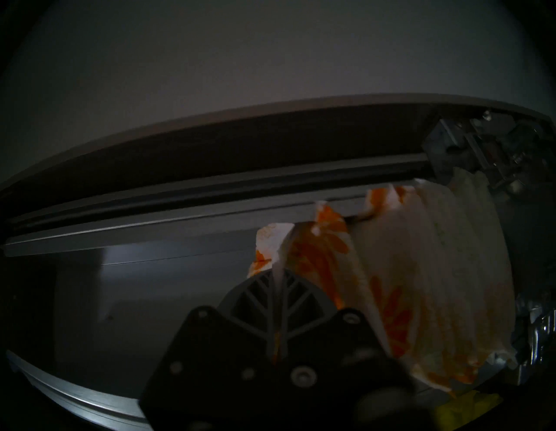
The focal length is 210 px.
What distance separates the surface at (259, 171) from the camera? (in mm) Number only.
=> 142
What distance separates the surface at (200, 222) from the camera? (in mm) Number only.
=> 131
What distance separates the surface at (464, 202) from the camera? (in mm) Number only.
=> 100
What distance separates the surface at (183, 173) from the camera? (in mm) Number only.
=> 144
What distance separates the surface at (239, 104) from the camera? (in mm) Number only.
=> 212
